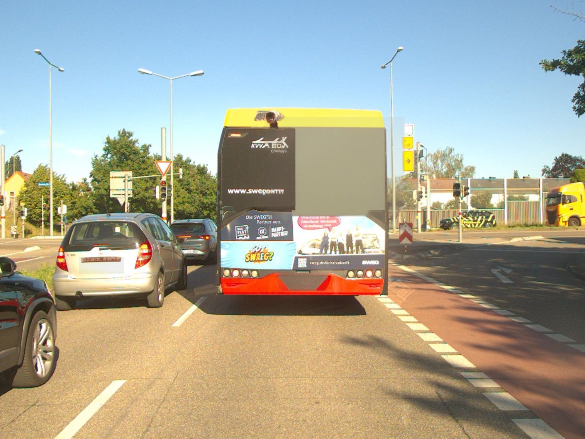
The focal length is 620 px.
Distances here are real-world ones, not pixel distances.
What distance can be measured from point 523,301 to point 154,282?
666 centimetres

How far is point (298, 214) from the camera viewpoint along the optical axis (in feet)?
29.7

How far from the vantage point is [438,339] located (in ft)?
25.8

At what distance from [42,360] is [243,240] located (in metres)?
3.76

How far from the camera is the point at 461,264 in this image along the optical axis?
20.2m

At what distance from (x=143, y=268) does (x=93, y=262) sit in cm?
83

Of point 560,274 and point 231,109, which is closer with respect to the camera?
point 231,109

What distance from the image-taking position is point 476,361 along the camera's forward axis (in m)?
6.63

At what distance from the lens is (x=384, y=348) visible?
7397 millimetres

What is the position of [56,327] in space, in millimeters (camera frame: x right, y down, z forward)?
(-2330, 1018, 6217)

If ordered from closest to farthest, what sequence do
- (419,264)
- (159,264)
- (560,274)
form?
(159,264)
(560,274)
(419,264)

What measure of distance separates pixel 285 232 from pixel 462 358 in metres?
3.24

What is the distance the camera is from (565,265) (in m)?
19.2

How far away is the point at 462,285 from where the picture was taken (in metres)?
14.1

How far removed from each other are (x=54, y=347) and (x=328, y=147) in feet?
15.1

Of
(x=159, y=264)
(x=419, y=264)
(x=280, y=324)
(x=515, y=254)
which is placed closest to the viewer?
(x=280, y=324)

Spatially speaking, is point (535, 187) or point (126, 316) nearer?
point (126, 316)

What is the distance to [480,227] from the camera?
145 ft

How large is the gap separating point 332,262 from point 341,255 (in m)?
0.17

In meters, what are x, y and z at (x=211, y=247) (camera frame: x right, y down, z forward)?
(-2.53, 0.83, 19.48)

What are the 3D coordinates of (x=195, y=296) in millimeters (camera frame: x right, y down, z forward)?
(-1862, 1412, 12084)

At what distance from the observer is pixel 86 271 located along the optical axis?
10326 mm

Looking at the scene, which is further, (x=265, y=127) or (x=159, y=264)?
(x=159, y=264)
